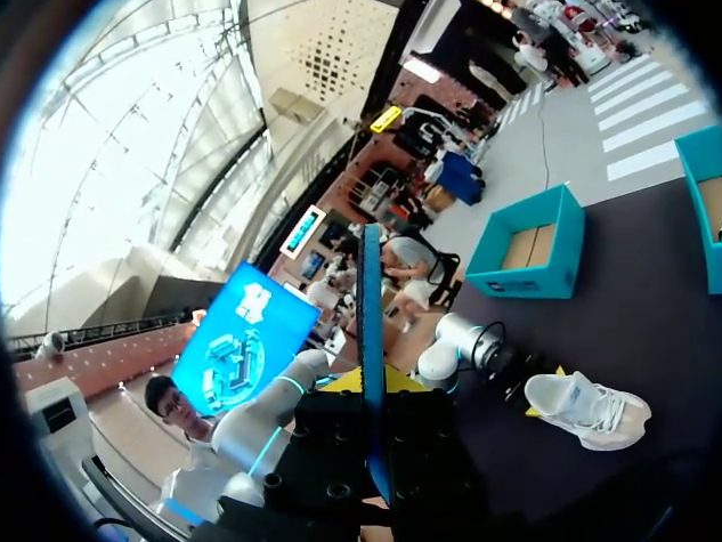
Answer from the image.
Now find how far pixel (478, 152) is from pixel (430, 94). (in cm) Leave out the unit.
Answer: 242.0
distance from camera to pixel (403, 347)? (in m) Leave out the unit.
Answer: 2.803
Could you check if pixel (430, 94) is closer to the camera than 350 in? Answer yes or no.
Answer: Yes
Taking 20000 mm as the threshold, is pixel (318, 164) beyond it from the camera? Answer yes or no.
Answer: No
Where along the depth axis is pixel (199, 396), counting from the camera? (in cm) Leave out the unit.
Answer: 108.9
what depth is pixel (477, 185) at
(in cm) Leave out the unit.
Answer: 327.2
